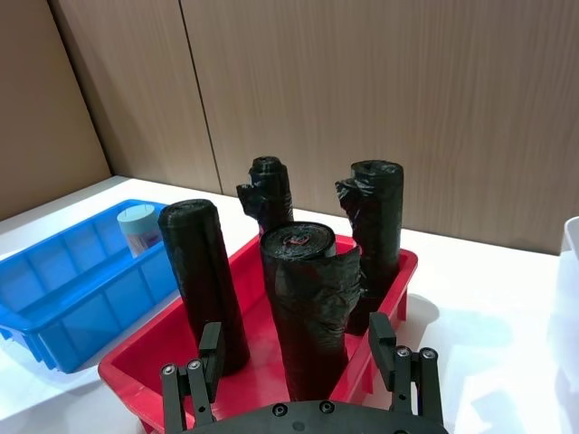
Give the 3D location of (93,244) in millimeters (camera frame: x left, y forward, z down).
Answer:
(284, 517, 39)

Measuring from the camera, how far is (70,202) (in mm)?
794

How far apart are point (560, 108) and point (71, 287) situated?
24.52 inches

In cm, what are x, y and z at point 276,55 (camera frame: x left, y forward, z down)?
(1.7, 51.8, -23.7)

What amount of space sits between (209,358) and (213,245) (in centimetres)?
13.6

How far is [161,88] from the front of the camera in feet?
2.253

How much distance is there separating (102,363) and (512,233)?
464mm

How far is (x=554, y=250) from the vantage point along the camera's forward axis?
0.423 metres

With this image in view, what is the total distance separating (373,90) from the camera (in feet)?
1.512

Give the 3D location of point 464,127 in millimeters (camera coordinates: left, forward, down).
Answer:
(-208, 418, -107)

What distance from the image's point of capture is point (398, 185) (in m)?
0.285

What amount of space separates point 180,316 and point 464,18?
415 millimetres

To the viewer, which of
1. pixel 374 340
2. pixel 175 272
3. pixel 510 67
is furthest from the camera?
pixel 510 67

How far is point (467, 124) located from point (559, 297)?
21.9 cm

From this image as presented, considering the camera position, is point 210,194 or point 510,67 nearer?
point 510,67

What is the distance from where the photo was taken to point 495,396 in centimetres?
28.0

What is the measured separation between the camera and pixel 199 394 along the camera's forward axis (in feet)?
0.413

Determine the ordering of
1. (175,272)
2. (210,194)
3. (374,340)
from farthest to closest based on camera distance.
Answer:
(210,194) > (175,272) > (374,340)

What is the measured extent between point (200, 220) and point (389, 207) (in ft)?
0.492

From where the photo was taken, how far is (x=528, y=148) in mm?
391

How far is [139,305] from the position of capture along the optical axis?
408 millimetres

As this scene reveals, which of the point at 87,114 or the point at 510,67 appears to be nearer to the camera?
the point at 510,67

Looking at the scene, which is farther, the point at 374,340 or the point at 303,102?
the point at 303,102
